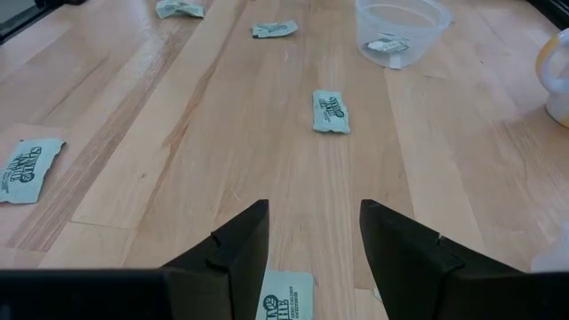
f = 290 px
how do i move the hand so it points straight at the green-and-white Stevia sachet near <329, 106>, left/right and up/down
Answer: That's 0.032 metres right and 0.007 metres up.
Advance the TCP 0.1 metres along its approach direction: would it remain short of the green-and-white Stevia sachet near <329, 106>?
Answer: Yes.
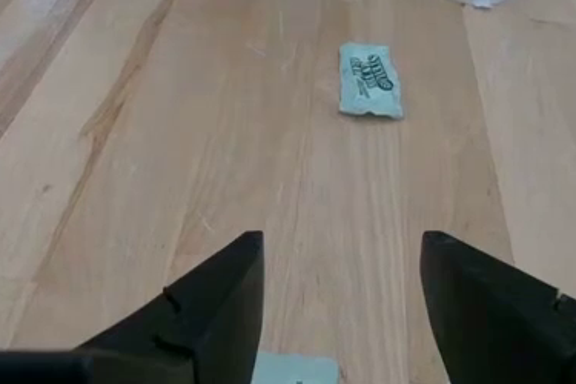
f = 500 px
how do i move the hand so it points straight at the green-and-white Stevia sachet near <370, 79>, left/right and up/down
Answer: That's 0.033 metres right and 0.003 metres up.
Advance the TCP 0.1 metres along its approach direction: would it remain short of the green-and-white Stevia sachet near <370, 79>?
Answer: Yes.
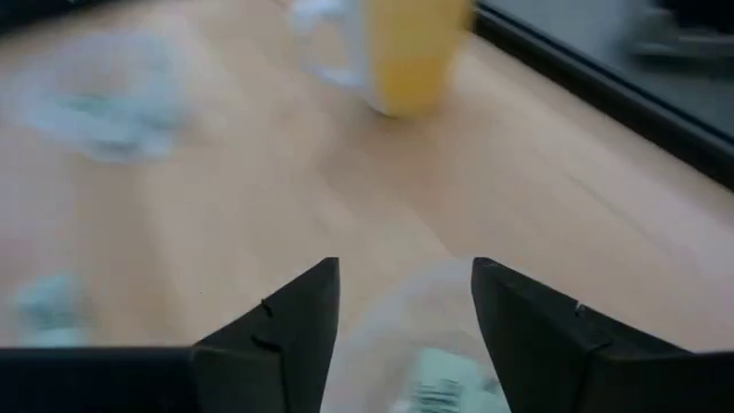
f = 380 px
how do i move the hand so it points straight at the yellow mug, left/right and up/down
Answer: That's 0.010 metres right and 0.074 metres up.
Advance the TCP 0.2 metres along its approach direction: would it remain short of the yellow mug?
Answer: No.
